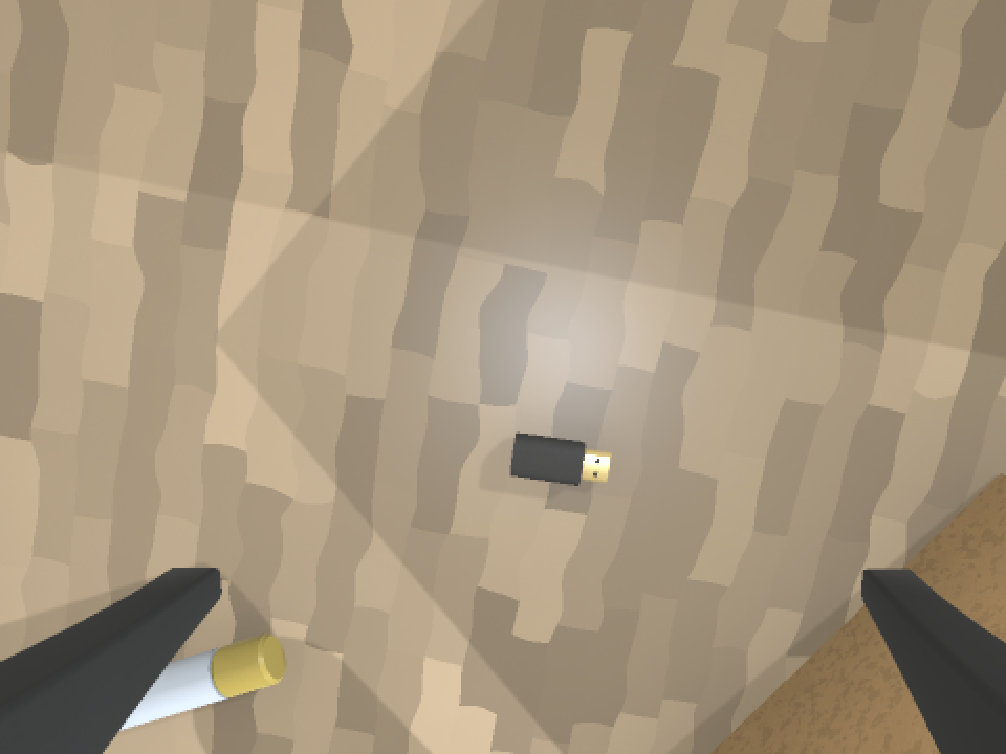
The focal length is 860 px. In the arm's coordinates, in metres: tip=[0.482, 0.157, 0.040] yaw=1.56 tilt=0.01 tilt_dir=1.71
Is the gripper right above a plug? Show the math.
Plug: pixel (558, 459)
Where the gripper would land: (563, 417)
Gap right in the picture ≈ -0.001 m
Gap up in the picture ≈ -0.009 m
Picture right, in the arm's axes = (cos(yaw), sin(yaw)) = (cos(1.56), sin(1.56)) = (0.011, 1.000)
Picture up, in the arm's axes = (-sin(yaw), cos(yaw)) = (-1.000, 0.011)
Move = gap right × picture right + gap up × picture up = -0.001 × (0.011, 1.000) + (-0.009) × (-1.000, 0.011) = (0.009, -0.001) m
New position = tip + move = (0.482, 0.157) + (0.009, -0.001) = (0.491, 0.156) m
Length of the move = √(0.009² + (-0.001)²) = 0.009 m
Lined up (within 0.02 m)? 0.009 < 0.02, so yes
